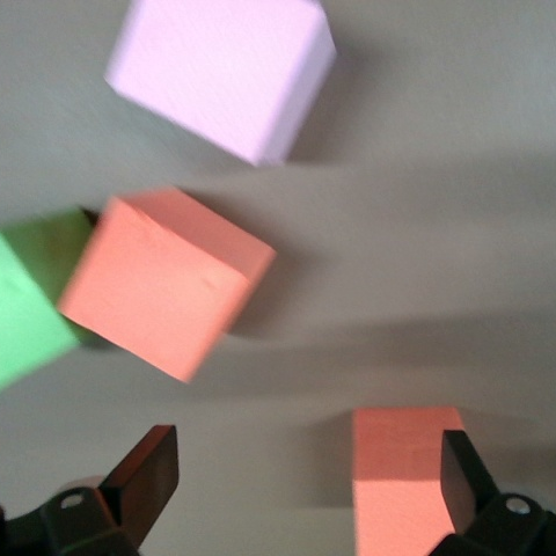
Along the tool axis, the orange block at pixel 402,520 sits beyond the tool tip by 4.2 cm.
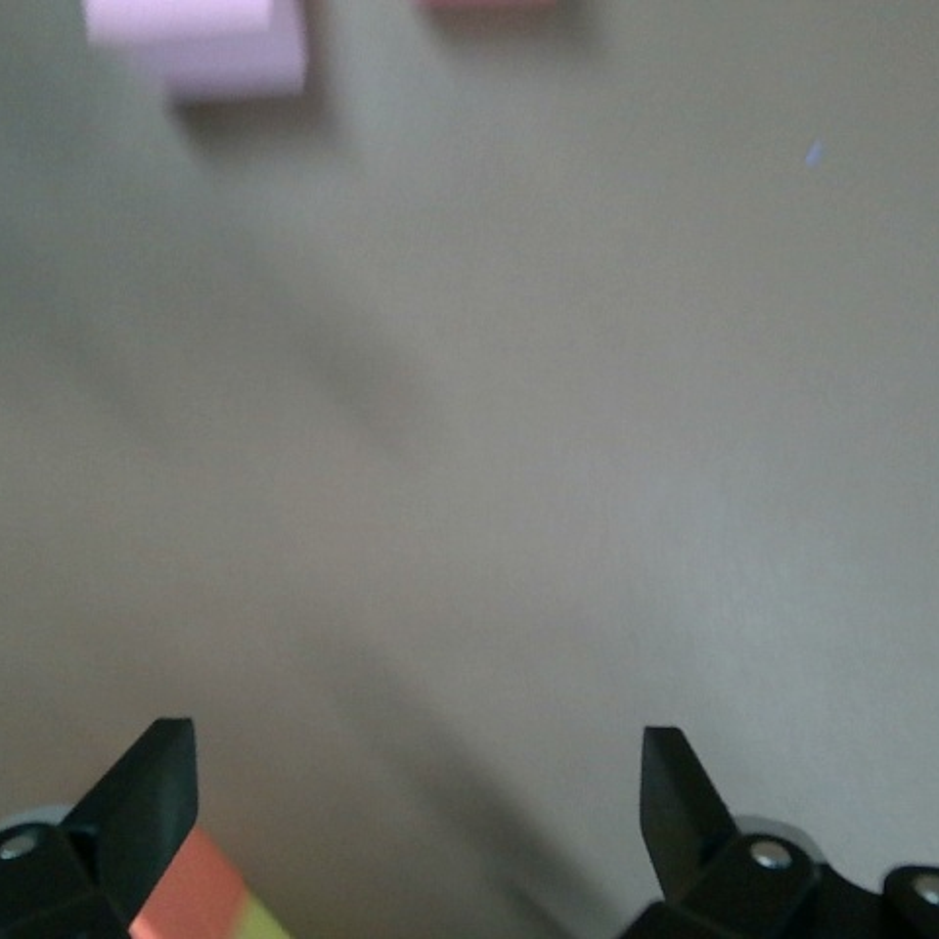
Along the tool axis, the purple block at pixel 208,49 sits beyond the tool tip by 11.0 cm.
